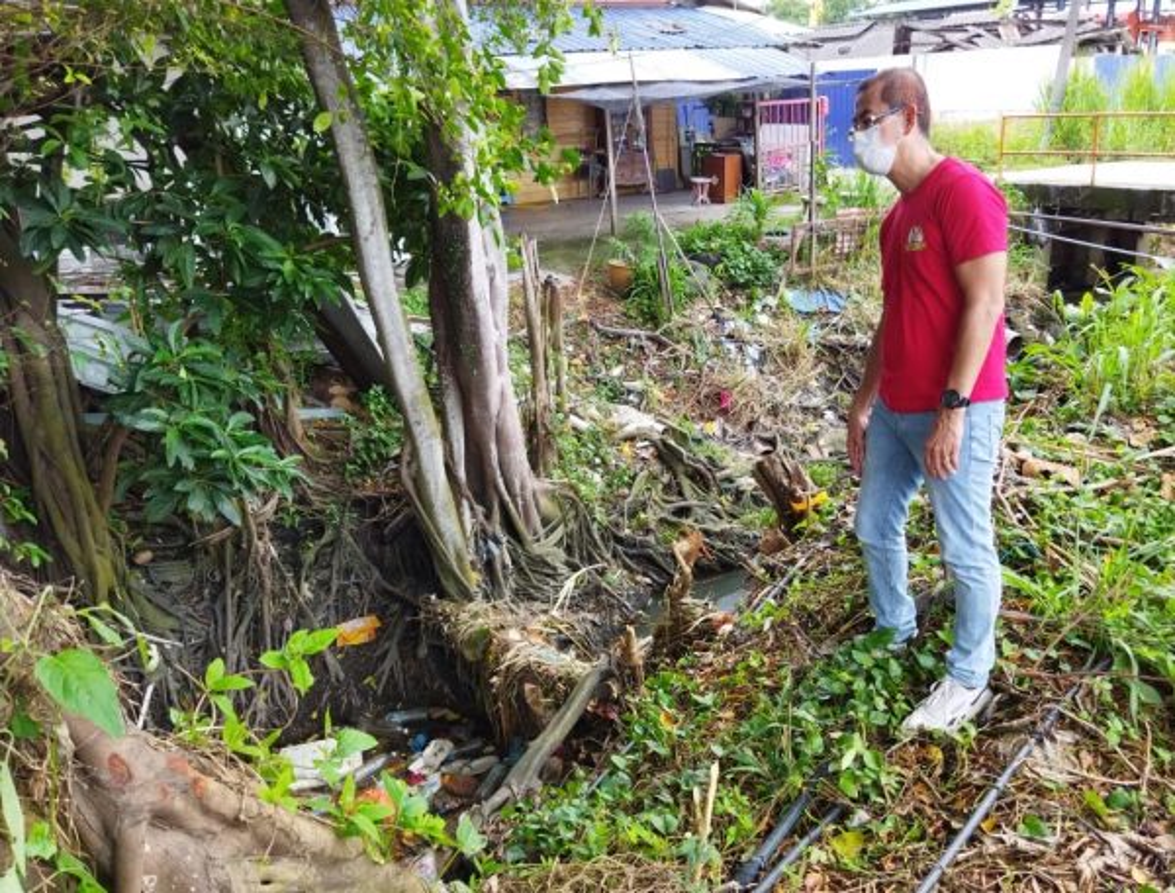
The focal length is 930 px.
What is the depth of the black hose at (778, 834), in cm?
259.0
